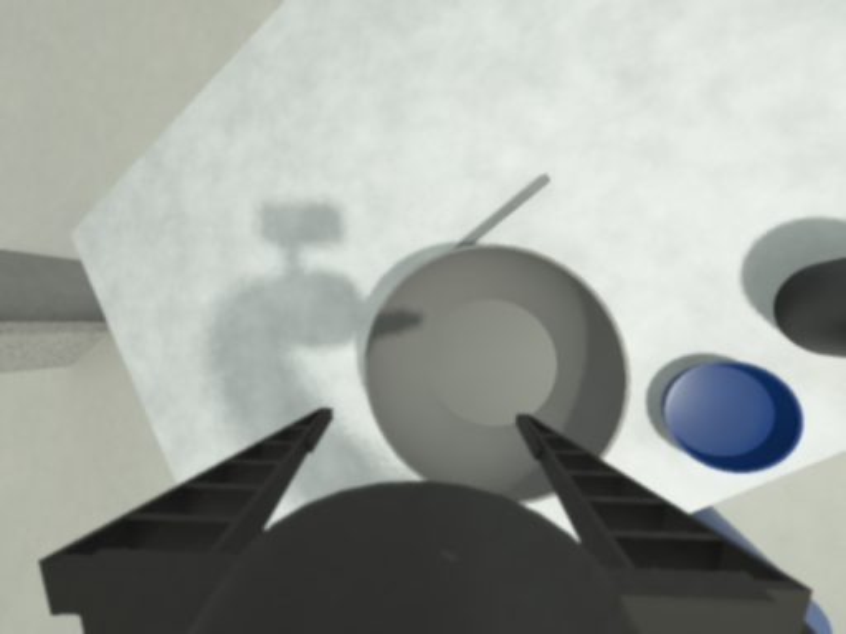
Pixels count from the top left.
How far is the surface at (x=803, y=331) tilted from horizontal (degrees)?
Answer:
88°
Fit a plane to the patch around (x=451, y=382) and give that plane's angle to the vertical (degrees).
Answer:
90°
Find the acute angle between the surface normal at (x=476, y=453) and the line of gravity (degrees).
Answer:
54°
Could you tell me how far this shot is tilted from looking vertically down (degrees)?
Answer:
16°
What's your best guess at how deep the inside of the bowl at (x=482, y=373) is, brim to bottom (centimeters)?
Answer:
9 cm
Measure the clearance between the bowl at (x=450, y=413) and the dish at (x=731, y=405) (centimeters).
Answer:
7 cm
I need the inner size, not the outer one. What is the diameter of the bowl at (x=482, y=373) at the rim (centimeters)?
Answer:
25 cm
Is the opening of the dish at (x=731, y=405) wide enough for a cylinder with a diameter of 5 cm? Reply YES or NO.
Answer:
YES
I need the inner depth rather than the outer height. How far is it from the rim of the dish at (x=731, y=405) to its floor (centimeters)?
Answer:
2 cm
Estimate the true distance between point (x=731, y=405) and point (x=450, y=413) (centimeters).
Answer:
29 cm
